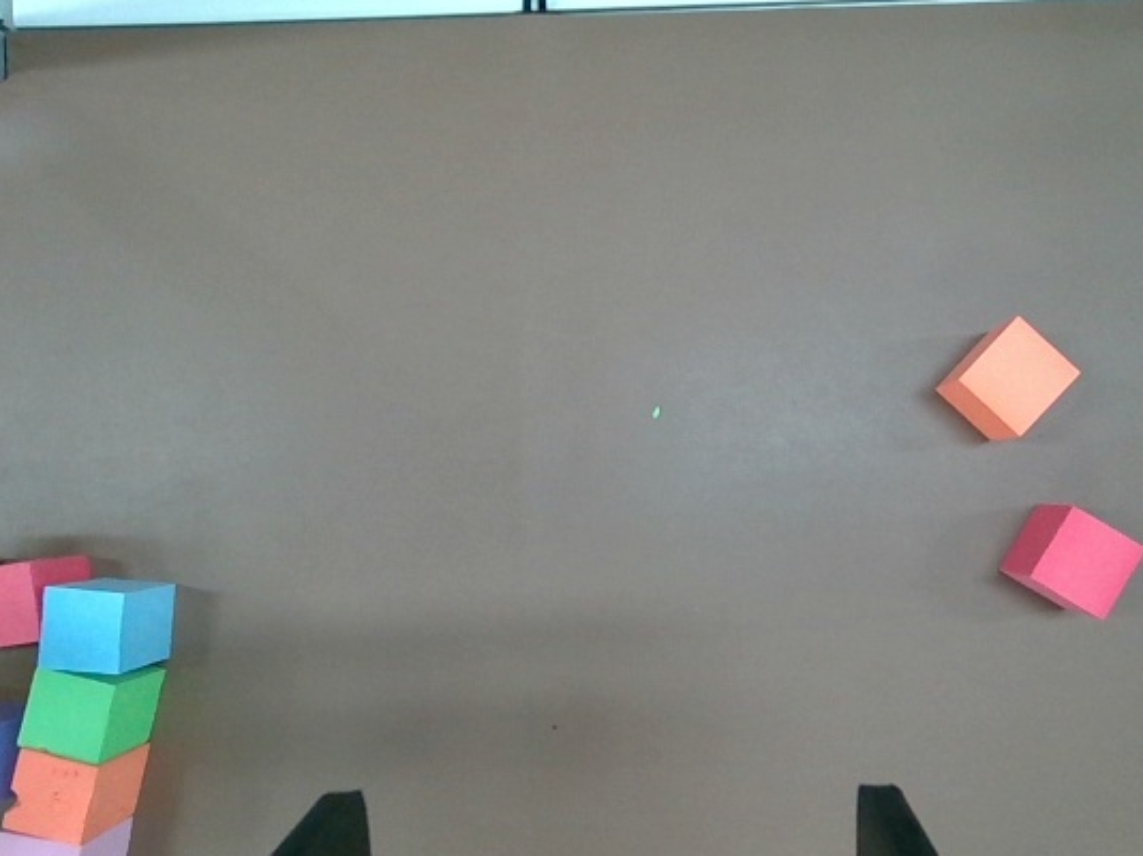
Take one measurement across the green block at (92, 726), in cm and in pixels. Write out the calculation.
Physical span ≈ 6.3 cm
Opposite edges: (91, 674), (93, 761)
Span in the image = √((93 - 91)² + (761 - 674)²) = 87 px
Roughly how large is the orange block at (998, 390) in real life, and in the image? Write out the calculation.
Physical span ≈ 7.4 cm
Opposite edges: (971, 420), (1045, 340)
Span in the image = √((1045 - 971)² + (420 - 340)²) = 109 px
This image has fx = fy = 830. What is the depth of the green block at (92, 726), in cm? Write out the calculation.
Depth = focal length · physical span / span in the image = 830 · 6.3 / 87 = 60.1 cm
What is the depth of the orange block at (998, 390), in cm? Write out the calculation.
Depth = focal length · physical span / span in the image = 830 · 7.4 / 109 = 56.3 cm
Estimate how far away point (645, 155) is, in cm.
64.2
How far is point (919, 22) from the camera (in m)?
0.637
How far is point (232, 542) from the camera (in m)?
0.651
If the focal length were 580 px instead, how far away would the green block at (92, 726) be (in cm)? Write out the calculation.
Depth = focal length · physical span / span in the image = 580 · 6.3 / 87 = 42.0 cm
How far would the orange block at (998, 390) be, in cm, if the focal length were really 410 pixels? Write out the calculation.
Depth = focal length · physical span / span in the image = 410 · 7.4 / 109 = 27.8 cm
